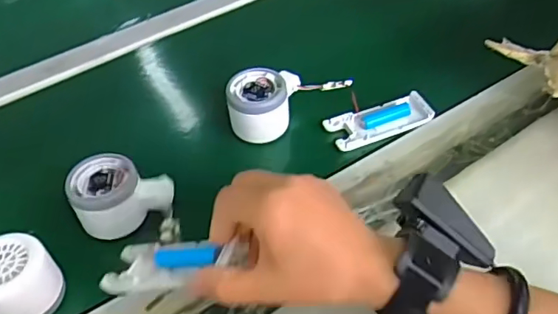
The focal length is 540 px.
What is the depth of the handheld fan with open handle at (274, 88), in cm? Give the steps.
Edge pixels: (226, 102), (433, 118)
Physical size ≈ 20.7 cm
Size in the image = √((433 − 226)² + (118 − 102)²) = 208 px
Depth = focal length × physical size ÷ size in the image = 540 × 20.7 ÷ 208 = 53.7 cm
